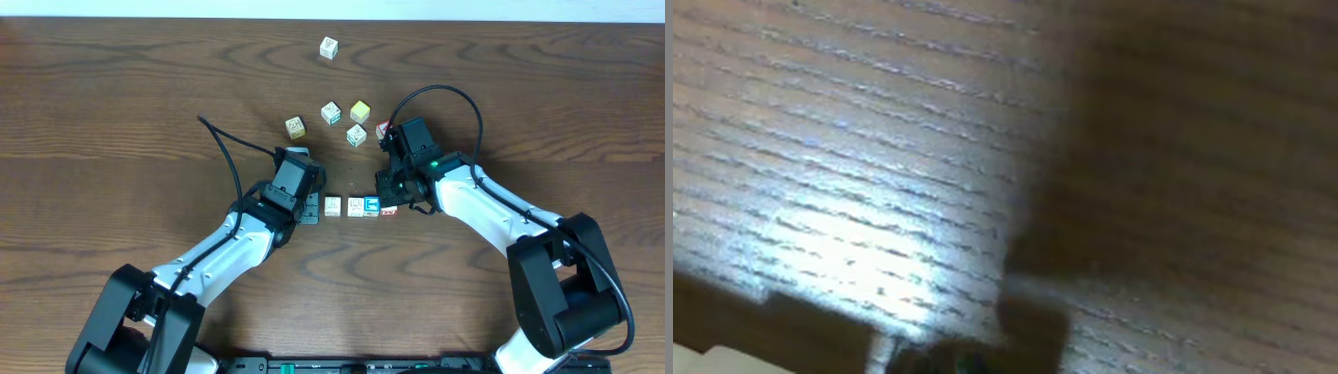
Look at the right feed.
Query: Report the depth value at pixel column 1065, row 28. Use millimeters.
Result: 109 millimeters.
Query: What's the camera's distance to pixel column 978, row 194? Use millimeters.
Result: 115 millimeters.
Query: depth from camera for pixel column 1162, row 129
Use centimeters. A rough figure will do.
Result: 11 centimeters.
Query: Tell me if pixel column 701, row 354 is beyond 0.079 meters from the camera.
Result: Yes.
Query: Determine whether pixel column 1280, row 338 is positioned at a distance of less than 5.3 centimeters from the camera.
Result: No.
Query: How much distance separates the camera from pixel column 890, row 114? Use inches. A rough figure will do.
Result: 4 inches.
